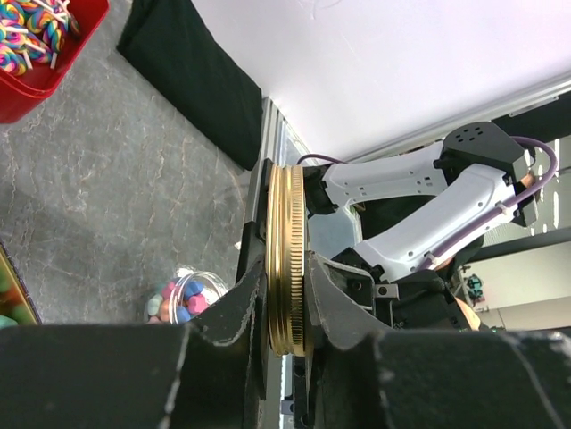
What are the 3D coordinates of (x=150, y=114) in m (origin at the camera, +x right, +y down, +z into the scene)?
(-0.191, -0.137, 0.473)

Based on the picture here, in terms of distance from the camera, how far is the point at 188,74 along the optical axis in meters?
0.528

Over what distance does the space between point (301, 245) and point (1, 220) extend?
0.290m

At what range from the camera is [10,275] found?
0.238 meters

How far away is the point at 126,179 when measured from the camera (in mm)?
404

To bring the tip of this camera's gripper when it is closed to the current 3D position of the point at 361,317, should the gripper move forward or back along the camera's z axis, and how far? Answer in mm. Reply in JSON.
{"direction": "back", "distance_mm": 70}

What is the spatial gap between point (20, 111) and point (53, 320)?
0.181m

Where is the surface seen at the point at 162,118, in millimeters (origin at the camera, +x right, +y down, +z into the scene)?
(-182, -138, 494)

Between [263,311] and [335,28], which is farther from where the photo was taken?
[335,28]

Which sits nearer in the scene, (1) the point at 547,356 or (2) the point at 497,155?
(1) the point at 547,356

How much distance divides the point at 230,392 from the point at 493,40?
0.879m

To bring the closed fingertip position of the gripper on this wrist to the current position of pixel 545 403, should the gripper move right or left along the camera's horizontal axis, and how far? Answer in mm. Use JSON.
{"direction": "right", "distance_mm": 23}

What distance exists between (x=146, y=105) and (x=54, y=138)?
0.154 metres

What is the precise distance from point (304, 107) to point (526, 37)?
48.8 cm

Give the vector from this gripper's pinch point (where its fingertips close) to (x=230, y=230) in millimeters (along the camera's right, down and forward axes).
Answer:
(-94, 4, 407)

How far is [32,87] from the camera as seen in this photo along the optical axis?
1.090 feet

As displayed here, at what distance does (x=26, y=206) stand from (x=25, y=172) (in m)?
0.032

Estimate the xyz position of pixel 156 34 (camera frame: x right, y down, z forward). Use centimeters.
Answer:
(-19.0, -25.6, 48.9)

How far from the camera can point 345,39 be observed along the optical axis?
2.392 feet

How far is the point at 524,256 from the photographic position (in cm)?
334.7

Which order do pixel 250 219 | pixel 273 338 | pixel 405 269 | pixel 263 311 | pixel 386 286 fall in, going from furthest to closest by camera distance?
1. pixel 250 219
2. pixel 405 269
3. pixel 386 286
4. pixel 273 338
5. pixel 263 311

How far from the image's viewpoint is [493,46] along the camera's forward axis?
2.381 ft

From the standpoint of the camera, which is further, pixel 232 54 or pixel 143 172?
pixel 232 54

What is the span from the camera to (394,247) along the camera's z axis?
37.0cm

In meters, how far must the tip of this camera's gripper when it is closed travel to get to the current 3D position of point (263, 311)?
0.055

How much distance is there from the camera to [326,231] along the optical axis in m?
0.918

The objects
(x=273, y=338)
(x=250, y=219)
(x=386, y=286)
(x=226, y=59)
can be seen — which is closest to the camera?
(x=273, y=338)
